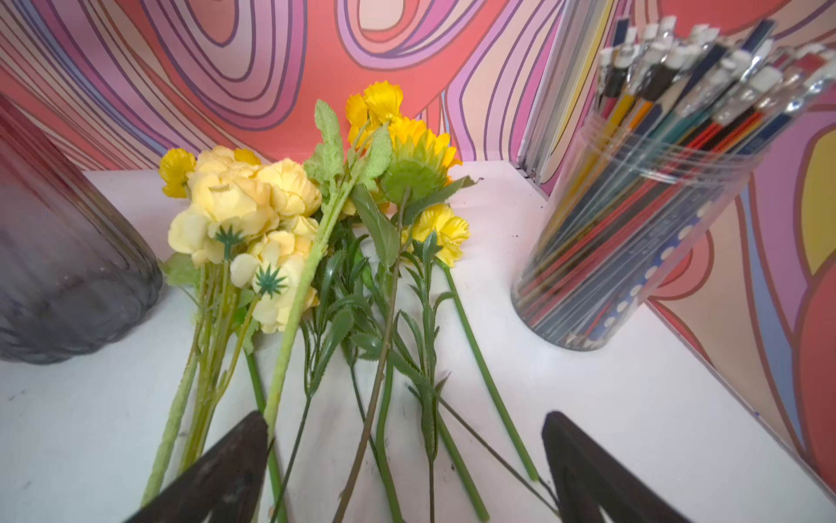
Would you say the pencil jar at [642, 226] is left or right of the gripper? right
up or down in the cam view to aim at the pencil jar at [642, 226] up
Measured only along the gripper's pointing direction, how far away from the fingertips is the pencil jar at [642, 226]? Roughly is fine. 9cm
